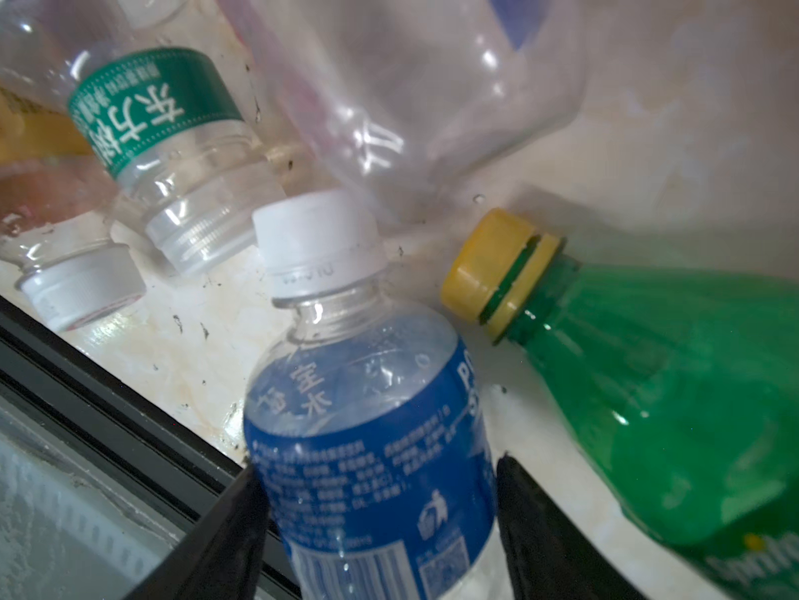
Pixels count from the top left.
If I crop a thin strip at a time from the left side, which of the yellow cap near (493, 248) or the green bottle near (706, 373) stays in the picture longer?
The green bottle
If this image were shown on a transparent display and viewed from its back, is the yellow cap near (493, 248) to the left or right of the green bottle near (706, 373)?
Right
